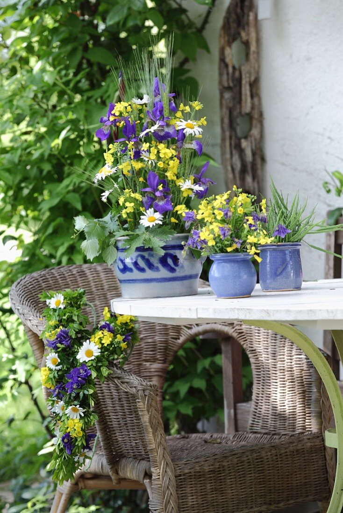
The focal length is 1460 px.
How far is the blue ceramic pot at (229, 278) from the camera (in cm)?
345.8
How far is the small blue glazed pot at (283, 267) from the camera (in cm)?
350.8
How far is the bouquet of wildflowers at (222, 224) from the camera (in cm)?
346.2
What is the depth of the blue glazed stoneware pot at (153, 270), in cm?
360.4
